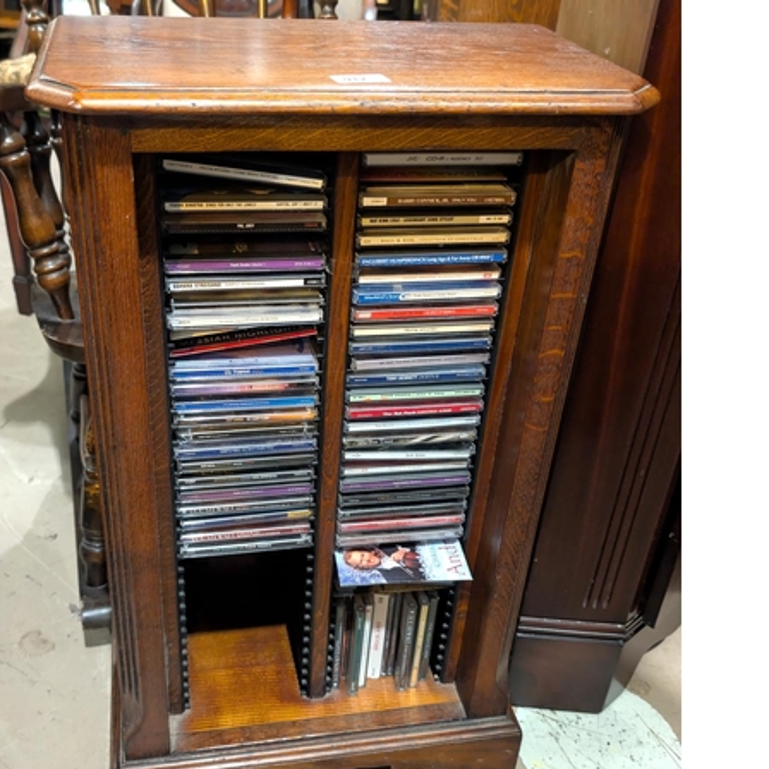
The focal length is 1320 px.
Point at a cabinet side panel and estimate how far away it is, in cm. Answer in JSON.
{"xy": [126, 419], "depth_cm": 108.0}
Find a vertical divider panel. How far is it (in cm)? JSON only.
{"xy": [330, 411], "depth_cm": 113.9}
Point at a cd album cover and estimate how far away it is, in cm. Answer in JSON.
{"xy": [402, 563], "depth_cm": 122.9}
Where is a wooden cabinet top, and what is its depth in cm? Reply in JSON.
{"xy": [321, 67], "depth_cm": 102.0}
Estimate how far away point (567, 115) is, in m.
1.012
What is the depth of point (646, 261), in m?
1.187
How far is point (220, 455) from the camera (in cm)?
115.7
